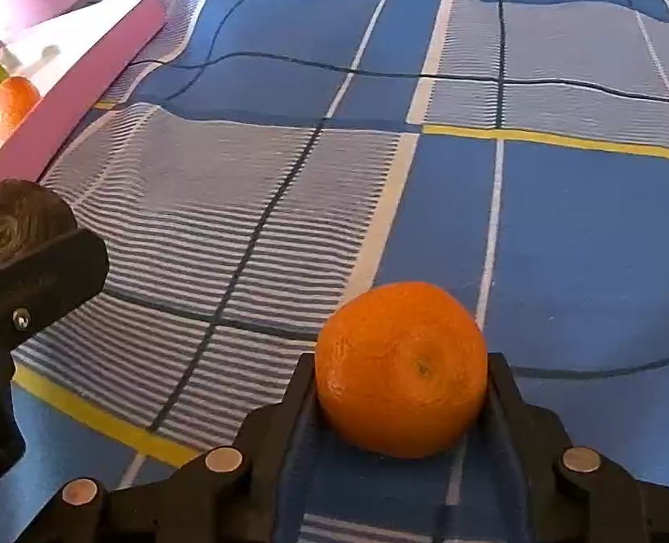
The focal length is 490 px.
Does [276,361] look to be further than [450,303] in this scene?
Yes

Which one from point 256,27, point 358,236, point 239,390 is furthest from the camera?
point 256,27

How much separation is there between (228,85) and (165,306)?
140 mm

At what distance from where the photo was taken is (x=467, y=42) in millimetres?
240

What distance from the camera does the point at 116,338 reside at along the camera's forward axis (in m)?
0.150

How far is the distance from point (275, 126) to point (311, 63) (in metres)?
0.055

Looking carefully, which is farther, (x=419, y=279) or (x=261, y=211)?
(x=261, y=211)

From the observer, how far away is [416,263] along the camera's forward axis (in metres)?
0.153

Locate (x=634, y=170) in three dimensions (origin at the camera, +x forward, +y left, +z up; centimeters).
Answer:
(16.4, -11.7, 3.9)

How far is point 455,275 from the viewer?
147 mm

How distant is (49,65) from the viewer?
0.316 meters

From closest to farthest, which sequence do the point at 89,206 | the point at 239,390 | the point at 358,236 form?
the point at 239,390, the point at 358,236, the point at 89,206

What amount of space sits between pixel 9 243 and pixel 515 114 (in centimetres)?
19.6

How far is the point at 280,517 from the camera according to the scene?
0.072 m

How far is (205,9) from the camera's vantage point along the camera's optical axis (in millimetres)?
297

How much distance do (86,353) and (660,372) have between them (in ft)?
0.571

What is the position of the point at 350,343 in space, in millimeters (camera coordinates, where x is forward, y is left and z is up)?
(102, -3, -15)

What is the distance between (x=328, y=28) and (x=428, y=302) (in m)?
0.219

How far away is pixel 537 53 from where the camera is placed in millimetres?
225

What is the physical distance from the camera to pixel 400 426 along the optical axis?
95 millimetres

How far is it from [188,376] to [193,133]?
5.02 inches

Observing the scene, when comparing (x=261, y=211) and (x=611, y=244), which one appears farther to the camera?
(x=261, y=211)

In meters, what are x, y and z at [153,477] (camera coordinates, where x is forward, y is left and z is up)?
(0.118, 0.050, -0.055)
